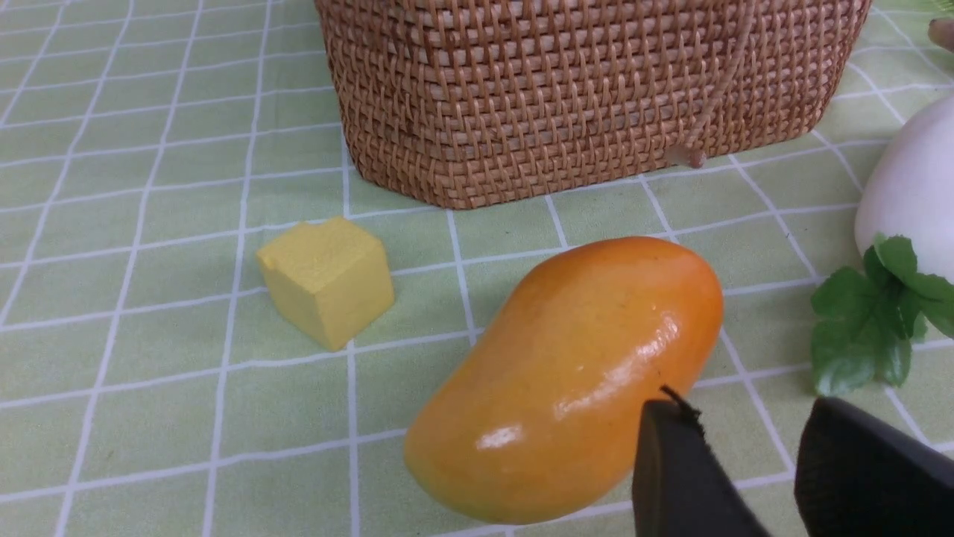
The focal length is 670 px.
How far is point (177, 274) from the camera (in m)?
0.303
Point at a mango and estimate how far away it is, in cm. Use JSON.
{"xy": [601, 333], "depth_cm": 20.3}
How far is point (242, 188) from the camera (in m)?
0.346
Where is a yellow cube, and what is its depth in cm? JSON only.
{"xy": [323, 262], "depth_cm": 25.3}
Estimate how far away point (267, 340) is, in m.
0.275
